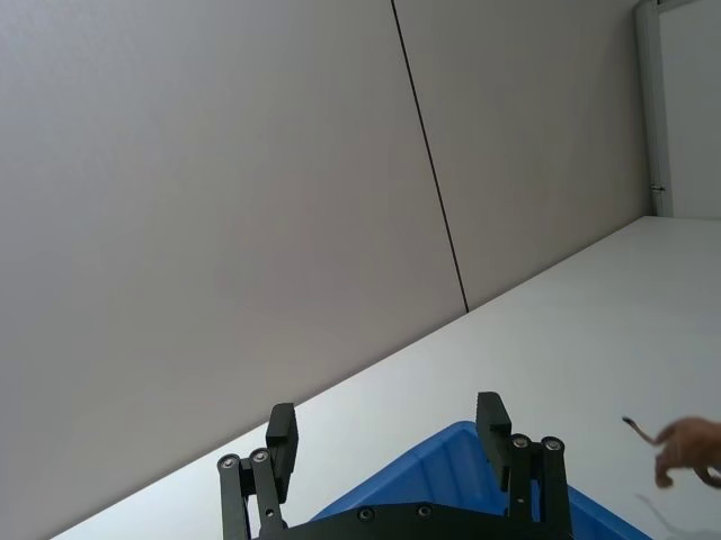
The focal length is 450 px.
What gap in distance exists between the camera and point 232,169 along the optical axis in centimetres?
48.7

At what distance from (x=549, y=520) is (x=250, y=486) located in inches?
3.84

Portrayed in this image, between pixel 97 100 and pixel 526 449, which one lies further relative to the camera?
pixel 97 100

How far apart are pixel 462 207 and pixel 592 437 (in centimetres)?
34.5

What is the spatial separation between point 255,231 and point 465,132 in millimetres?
321

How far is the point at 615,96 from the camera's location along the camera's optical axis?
2.373 feet

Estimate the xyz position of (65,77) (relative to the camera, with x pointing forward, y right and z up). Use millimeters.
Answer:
(408, -275, 173)

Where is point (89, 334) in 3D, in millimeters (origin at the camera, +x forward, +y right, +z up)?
(446, -276, -72)

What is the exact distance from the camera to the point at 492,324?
0.603 meters

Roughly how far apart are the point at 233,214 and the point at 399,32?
30.5 centimetres

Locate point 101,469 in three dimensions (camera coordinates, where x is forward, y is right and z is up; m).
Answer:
(0.469, -0.278, -0.221)

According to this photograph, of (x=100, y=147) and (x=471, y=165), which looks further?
(x=471, y=165)

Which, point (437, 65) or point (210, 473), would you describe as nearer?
point (210, 473)

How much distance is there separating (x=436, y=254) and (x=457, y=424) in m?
0.319

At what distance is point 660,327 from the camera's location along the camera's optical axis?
49.4cm

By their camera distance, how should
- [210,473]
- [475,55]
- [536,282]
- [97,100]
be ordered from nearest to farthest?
[97,100] → [210,473] → [475,55] → [536,282]

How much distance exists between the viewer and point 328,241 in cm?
55.1

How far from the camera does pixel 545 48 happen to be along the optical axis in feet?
2.120

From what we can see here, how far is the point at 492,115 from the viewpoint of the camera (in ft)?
2.061

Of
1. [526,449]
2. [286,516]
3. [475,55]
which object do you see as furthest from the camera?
[475,55]

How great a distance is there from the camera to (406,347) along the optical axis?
2.013ft

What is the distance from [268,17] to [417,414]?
1.507 ft

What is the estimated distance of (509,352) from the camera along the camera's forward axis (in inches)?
21.00
